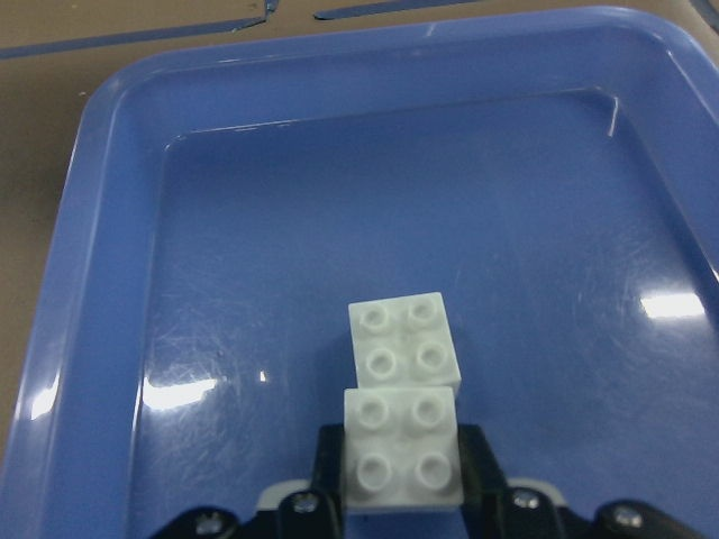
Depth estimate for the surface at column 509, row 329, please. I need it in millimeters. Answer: Roughly 191 mm.
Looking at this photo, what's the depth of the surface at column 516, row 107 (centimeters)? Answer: The depth is 25.2 cm.
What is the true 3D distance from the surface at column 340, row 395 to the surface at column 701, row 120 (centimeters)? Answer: Close to 17.8 cm.
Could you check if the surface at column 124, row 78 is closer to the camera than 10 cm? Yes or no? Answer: No
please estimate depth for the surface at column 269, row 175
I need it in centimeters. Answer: I'd say 23.6 cm.
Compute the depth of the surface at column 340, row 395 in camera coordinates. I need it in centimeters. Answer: 18.1 cm, roughly.
